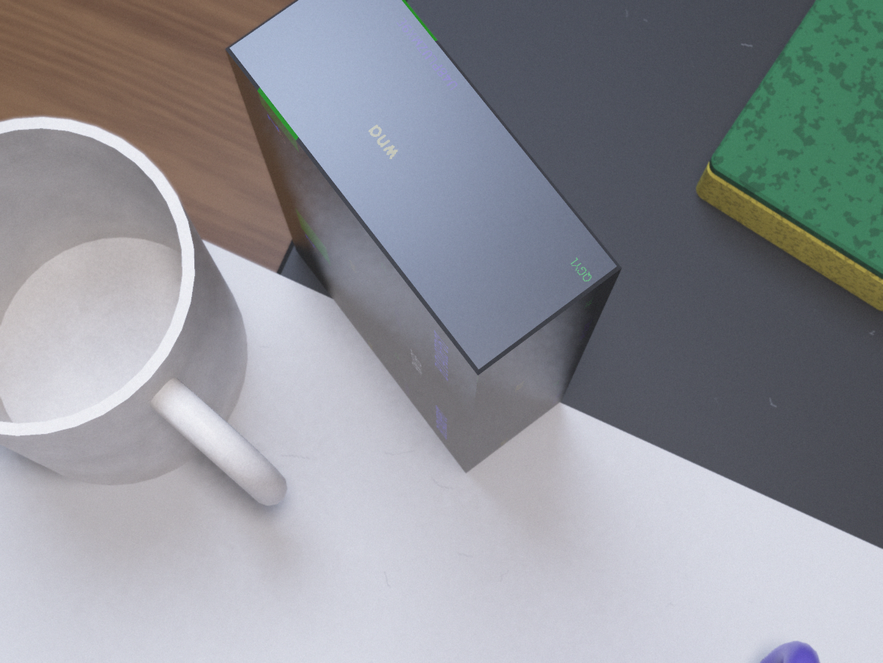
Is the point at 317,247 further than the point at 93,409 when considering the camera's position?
Yes

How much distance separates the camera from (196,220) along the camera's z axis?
1145 millimetres

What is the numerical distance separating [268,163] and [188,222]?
0.091 ft

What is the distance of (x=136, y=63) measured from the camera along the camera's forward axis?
3.849 feet

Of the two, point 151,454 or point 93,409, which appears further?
point 151,454

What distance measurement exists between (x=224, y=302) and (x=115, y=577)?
0.097 meters

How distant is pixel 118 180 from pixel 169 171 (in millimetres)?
761

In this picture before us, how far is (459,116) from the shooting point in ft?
1.027

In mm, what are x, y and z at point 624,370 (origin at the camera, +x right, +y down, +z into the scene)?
(58, 12, 465)

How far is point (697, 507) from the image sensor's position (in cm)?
45.5

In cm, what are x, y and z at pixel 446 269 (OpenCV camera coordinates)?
(0.1, -1.3, 30.5)

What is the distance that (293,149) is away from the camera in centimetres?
32.5

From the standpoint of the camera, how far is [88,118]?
3.816 ft

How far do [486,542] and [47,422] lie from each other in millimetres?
151

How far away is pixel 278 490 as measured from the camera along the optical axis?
39.3 cm

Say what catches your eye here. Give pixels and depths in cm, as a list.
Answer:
- box (423, 216): 30.8 cm

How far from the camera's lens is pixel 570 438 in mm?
460

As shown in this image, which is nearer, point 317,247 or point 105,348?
point 317,247
